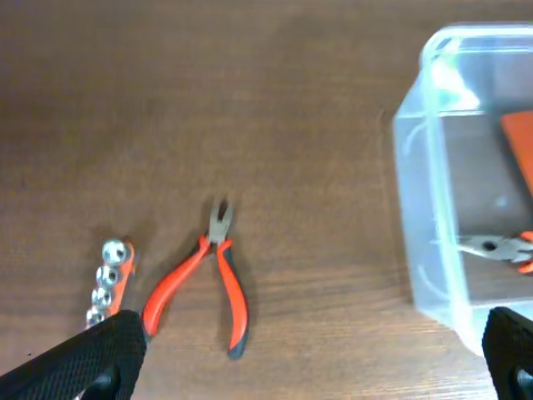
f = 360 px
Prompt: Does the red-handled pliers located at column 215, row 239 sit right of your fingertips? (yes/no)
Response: no

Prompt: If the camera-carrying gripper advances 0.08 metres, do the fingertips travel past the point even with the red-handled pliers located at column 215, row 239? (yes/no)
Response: no

